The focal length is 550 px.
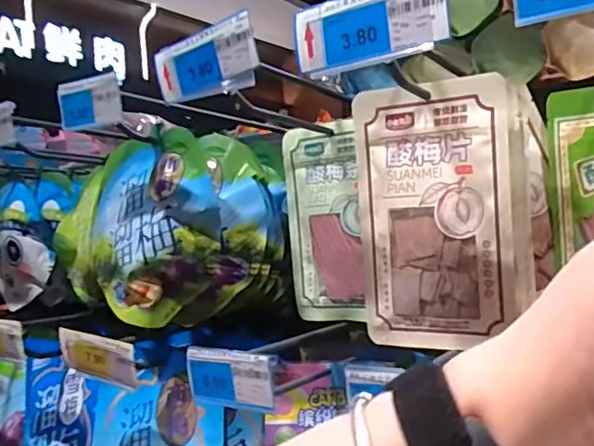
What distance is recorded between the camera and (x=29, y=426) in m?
0.700

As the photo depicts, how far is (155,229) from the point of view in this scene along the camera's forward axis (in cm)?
49.8

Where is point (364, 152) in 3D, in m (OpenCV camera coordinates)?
(0.052, -0.054, 0.415)

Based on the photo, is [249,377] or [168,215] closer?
[249,377]

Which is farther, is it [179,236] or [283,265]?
[283,265]

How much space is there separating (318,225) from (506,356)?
1.202 feet

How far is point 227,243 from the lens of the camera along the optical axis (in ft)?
1.733

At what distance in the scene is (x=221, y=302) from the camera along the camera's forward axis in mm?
538

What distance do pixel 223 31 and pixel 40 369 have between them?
530 mm

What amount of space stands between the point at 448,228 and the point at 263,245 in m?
0.211

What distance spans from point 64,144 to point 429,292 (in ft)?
5.232

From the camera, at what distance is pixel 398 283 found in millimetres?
402

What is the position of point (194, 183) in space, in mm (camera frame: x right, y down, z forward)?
(-90, -35, 494)

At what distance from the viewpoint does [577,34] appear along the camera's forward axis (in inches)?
18.43

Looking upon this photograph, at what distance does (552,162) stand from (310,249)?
239 millimetres

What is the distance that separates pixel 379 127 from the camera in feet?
1.328

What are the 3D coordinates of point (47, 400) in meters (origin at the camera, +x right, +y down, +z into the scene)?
(-0.298, 0.213, 0.688)

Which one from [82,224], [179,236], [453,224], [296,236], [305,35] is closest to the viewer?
[305,35]

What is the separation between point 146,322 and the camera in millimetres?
526

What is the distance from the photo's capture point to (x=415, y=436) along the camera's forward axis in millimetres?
177

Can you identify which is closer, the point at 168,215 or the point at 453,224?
the point at 453,224

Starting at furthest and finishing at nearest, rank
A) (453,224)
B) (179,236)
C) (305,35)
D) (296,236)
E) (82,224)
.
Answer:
1. (82,224)
2. (296,236)
3. (179,236)
4. (453,224)
5. (305,35)

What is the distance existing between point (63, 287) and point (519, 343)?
728mm
